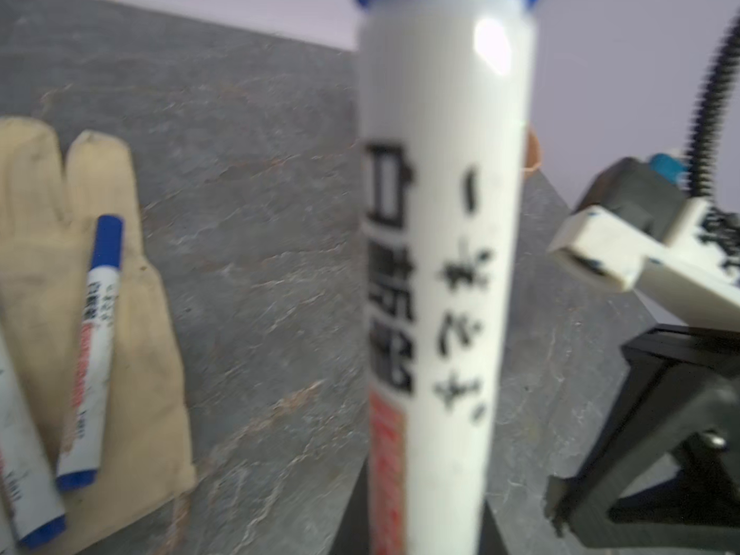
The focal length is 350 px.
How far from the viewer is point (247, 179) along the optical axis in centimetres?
32.3

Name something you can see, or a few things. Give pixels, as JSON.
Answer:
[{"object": "white pen", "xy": [443, 258]}]

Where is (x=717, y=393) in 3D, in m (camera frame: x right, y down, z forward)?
(0.124, 0.039, 0.116)

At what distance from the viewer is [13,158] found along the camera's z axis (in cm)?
24.4

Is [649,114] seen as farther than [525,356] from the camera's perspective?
Yes

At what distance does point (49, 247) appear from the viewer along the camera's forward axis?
22.9 cm

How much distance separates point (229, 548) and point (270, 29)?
505mm

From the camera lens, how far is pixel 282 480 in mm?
219

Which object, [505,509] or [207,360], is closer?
[207,360]

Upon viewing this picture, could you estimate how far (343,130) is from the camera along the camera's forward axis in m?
0.415

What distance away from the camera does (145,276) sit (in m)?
0.236

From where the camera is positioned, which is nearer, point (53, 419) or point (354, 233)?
point (53, 419)

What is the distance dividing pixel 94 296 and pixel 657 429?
273 millimetres

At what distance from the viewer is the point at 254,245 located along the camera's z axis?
0.957ft

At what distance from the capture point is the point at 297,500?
216mm

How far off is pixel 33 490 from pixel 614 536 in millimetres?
238

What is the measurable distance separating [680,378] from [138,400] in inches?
10.13

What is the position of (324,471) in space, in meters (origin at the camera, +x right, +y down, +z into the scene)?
(-0.027, 0.111, 0.229)
